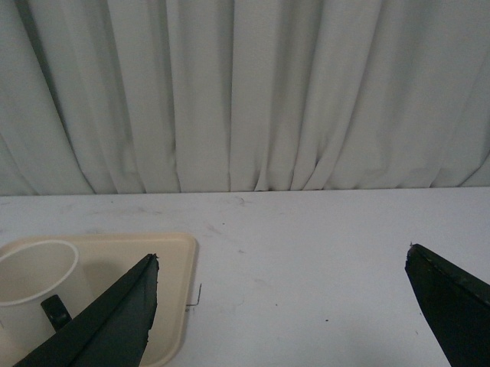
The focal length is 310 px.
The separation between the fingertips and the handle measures 27.7cm.
